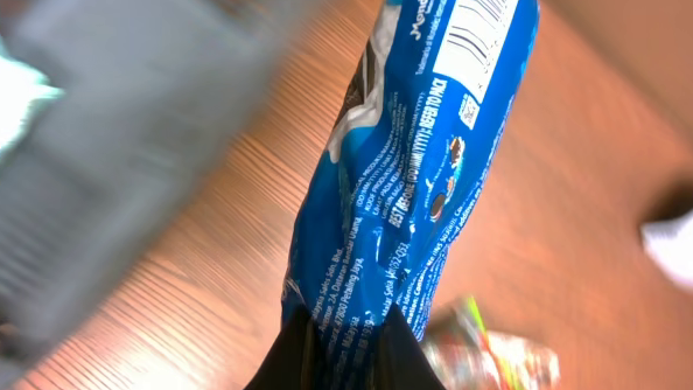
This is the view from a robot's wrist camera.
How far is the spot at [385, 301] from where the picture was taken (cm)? approximately 7.8 cm
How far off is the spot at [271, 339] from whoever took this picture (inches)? approximately 16.7 in
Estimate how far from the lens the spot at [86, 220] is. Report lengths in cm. approximately 36.9 cm
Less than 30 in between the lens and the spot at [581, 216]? yes
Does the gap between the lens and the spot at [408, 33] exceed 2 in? yes
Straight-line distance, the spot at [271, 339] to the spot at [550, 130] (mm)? approximately 427 mm
